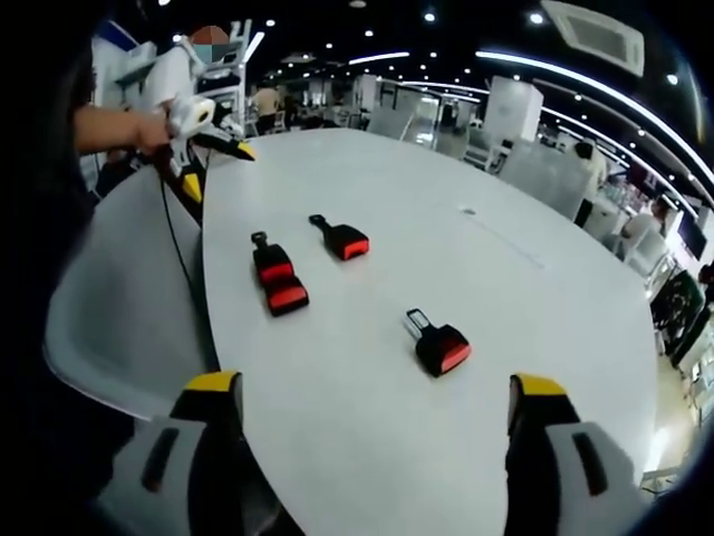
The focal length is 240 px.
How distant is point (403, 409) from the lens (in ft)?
0.658

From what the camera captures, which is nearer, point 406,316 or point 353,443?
point 353,443

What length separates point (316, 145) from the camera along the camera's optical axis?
1.078 m

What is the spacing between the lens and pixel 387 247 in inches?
15.90

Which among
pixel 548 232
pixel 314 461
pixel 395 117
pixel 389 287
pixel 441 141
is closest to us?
pixel 314 461

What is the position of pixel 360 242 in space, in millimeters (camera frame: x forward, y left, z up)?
(358, 7, 46)

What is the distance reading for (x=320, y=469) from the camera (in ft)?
0.485

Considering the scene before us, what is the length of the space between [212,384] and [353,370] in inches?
7.10

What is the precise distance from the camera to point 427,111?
4268mm

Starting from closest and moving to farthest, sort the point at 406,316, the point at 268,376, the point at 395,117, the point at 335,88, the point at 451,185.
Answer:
1. the point at 268,376
2. the point at 406,316
3. the point at 451,185
4. the point at 395,117
5. the point at 335,88

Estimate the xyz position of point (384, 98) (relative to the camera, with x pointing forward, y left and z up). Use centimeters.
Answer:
(467.6, -46.5, 430.4)

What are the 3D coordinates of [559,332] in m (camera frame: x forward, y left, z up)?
(0.280, -0.318, -0.097)

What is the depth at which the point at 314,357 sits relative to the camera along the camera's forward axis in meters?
0.236

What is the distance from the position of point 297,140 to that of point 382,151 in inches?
21.61

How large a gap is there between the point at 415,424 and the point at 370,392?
56mm

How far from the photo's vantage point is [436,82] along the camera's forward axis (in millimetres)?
4499

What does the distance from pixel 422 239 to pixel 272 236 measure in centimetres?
27.7

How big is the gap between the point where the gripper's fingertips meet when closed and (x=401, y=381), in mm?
116

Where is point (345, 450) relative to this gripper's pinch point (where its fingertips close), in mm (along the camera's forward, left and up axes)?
(40, 22, -95)

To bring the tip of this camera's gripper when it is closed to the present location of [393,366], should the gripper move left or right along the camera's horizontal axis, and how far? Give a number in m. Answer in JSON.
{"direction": "right", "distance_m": 0.026}

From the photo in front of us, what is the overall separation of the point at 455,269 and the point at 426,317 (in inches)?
4.97

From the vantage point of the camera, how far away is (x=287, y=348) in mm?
241

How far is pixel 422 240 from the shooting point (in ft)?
1.414

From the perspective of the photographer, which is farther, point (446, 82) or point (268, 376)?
point (446, 82)

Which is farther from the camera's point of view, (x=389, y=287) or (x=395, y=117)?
(x=395, y=117)

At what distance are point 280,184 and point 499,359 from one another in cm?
64.9

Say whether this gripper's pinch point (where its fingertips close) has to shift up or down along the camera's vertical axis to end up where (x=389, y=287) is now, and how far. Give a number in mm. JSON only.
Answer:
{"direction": "up", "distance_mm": 41}
